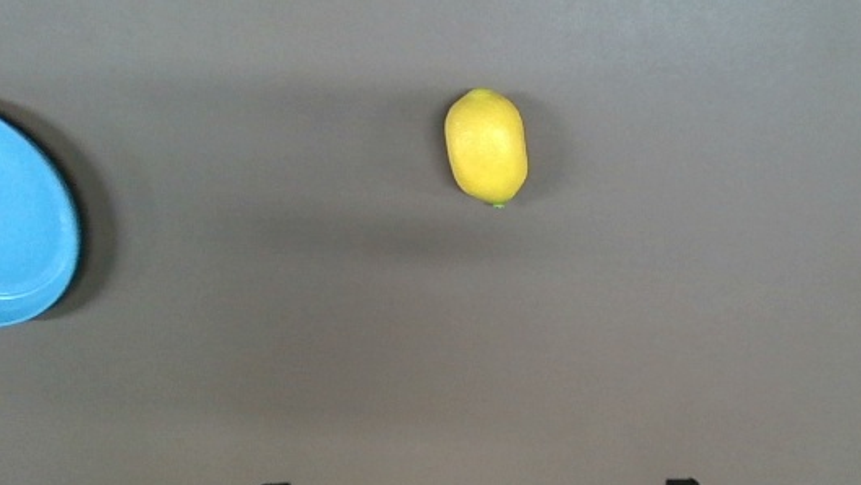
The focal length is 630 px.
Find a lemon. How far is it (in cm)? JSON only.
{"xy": [484, 122], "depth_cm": 44.9}
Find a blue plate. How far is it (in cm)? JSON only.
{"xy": [39, 233], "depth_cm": 53.6}
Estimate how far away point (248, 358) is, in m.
0.58
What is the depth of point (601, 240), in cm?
53.0
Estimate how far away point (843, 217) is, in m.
0.52
